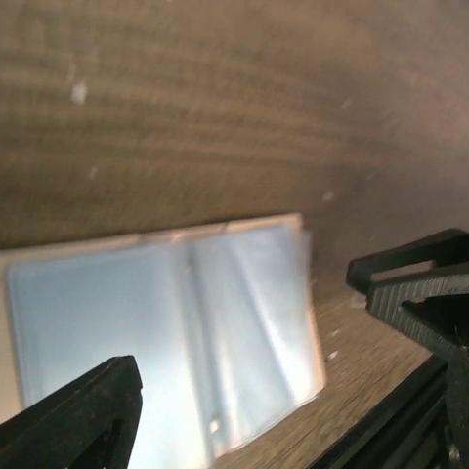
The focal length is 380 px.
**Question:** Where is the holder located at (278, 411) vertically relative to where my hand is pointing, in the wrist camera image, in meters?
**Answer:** Down: 0.100 meters

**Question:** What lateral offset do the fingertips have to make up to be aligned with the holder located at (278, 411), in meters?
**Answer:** Left: 0.007 meters

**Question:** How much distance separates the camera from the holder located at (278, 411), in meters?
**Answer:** Around 0.205 meters

